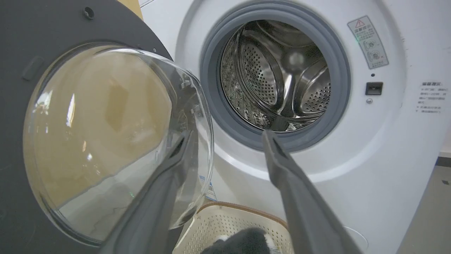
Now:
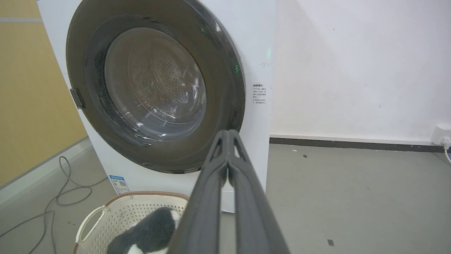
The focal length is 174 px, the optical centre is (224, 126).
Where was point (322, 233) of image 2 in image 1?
out of view
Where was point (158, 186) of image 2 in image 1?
[246, 199]
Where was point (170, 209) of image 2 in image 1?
[264, 233]
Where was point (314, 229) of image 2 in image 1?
out of view
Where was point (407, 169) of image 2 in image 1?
out of view
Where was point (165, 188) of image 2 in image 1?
[255, 203]
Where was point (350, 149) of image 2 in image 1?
out of view
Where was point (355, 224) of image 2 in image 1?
out of view
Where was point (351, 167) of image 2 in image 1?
out of view
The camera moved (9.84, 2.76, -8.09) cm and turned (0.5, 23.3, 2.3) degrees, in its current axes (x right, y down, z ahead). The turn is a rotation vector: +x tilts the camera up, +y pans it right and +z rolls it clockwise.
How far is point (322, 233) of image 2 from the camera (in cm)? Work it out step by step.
Match in image 1: out of view, so can't triangulate
Depth ~ 58.6 cm
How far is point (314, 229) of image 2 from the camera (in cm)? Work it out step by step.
Match in image 1: out of view, so can't triangulate
Depth ~ 60.1 cm
